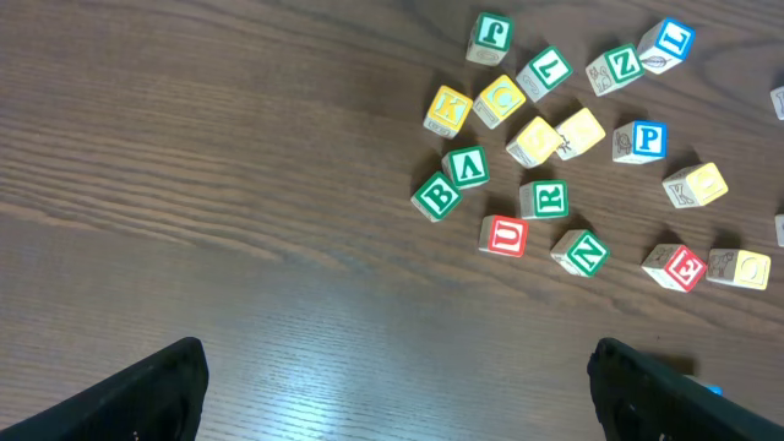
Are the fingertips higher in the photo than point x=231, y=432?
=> Yes
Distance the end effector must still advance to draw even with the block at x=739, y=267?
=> 21.8 centimeters
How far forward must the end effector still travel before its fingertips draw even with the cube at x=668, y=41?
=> 31.0 centimeters
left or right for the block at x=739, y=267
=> Right
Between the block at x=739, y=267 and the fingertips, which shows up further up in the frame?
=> The block at x=739, y=267
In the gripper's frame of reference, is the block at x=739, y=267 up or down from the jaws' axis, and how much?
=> 11.3 centimeters down
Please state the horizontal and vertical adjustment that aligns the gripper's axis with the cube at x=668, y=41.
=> 24.0 centimeters right, then 6.2 centimeters up
